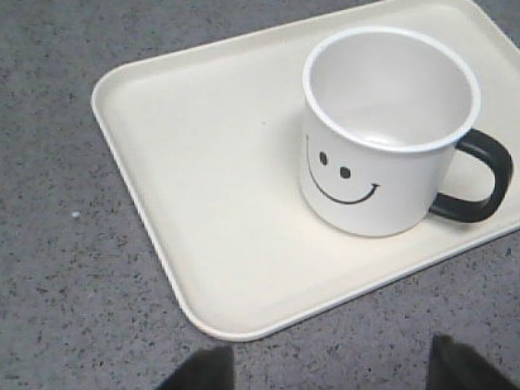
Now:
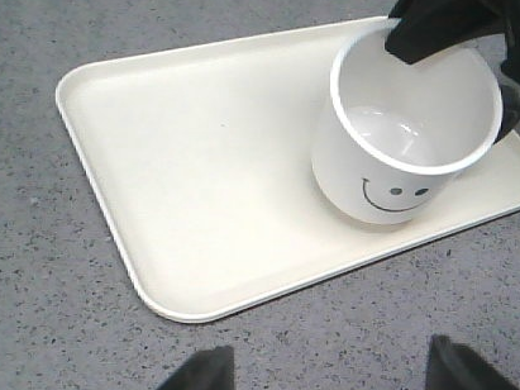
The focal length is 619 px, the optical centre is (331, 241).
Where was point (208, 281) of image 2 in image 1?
[254, 294]
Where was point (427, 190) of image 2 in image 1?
moved
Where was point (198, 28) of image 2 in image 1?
[234, 16]
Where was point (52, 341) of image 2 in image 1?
[100, 363]
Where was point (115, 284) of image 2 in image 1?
[161, 300]
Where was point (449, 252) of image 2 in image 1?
[509, 252]
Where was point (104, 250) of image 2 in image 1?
[148, 264]
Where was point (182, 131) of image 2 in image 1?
[222, 131]
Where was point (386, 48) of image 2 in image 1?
moved
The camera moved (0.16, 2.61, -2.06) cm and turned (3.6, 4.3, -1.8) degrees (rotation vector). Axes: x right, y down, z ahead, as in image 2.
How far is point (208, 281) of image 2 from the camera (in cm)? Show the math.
Same point in image 1: (254, 294)
Lens distortion: small
With the camera's turn undone = (254, 294) rotated by (-3.6, -4.3, 1.8) degrees = (203, 331)
Disparity in y = 331 - 281 = 50 px
Pixels from centre = 331 - 241 = 90 px
Depth = (focal length * move down - pixels from centre * move ahead) / disparity = (619 * 2.61 - 90 * (-2.06)) / 50 = (1615.59 - (-185.4)) / 50 = 1800.99 / 50 = 36.0 cm
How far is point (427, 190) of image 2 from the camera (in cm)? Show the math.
Same point in image 1: it moved, so can't triangulate
Depth ~ 34.4 cm
